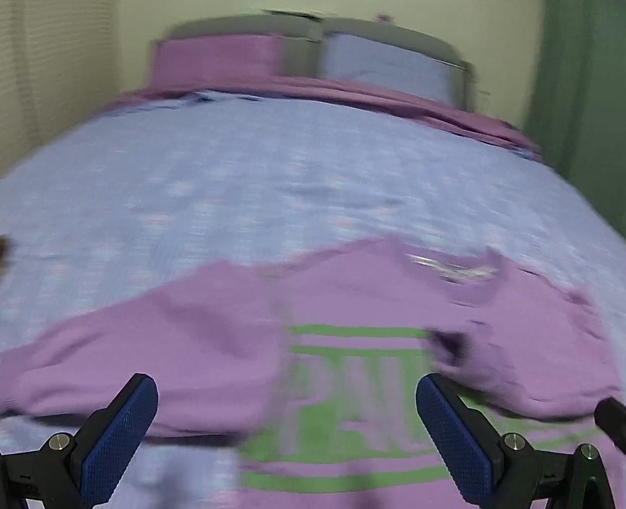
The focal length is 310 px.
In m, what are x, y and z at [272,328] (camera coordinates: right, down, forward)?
(-0.029, 0.053, 0.220)

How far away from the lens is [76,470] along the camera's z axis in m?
0.05

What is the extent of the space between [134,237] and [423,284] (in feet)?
0.98

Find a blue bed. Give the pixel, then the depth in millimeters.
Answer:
(265,186), 389 millimeters

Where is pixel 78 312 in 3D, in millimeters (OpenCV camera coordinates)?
(-206, 46, 215)

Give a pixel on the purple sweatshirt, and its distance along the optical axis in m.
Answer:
(341, 339), 0.224 m

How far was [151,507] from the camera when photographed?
0.12 metres

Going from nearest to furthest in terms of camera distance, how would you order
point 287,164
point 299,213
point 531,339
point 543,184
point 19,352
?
point 19,352
point 531,339
point 299,213
point 287,164
point 543,184

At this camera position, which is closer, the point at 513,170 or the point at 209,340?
the point at 209,340

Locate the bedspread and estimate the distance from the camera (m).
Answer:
(290,186), 0.387 m

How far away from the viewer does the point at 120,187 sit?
0.39 metres

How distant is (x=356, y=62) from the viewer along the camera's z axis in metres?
1.36

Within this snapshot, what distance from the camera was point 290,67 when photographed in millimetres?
1429

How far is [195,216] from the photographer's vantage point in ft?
1.08

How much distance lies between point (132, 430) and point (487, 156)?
0.81 m

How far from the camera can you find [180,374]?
0.624 ft

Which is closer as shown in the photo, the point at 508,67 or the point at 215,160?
the point at 215,160

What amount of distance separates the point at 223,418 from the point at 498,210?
0.47 metres

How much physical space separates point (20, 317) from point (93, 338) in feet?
0.36

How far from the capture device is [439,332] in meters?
0.24
